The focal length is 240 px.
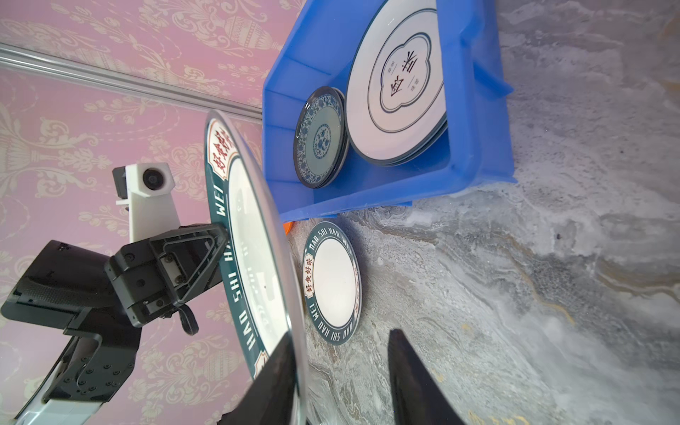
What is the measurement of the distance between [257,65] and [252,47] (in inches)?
2.51

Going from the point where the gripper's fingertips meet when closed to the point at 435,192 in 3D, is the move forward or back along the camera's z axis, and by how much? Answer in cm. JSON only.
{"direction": "forward", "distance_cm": 4.6}

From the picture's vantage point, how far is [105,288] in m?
0.251

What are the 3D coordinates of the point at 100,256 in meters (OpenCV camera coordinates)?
(-0.263, 0.050, 0.260)

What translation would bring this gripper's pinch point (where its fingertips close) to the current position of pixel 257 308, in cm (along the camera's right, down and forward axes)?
(-6.4, 2.2, 9.0)

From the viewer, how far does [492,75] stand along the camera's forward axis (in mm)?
160

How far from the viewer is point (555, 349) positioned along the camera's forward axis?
0.168 meters

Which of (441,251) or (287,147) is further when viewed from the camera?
(287,147)

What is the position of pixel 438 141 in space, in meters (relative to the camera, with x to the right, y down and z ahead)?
(0.098, -0.062, 0.241)

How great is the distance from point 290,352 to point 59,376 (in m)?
0.343

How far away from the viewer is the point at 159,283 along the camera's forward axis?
0.226 metres

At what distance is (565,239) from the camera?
16.5 centimetres

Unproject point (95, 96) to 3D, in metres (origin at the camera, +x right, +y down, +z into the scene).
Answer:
(-0.642, -0.270, 0.619)

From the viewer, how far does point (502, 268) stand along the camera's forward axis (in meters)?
0.196

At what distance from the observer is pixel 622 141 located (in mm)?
144

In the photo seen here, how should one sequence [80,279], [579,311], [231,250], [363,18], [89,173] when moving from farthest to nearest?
[89,173] → [363,18] → [80,279] → [231,250] → [579,311]

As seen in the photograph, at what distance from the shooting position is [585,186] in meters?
0.157

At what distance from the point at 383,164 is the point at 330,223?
0.498ft

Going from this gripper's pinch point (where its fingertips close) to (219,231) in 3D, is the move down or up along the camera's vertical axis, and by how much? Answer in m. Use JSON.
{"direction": "up", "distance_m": 0.031}

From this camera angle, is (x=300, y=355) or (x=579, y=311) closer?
(x=300, y=355)

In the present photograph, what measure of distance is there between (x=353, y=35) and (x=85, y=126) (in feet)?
2.381

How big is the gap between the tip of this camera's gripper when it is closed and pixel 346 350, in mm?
321

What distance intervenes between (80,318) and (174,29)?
527mm

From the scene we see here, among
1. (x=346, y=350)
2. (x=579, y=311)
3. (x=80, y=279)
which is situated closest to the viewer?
(x=579, y=311)

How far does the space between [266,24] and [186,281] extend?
0.495 meters

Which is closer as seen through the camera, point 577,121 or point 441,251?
point 577,121

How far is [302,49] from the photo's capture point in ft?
1.128
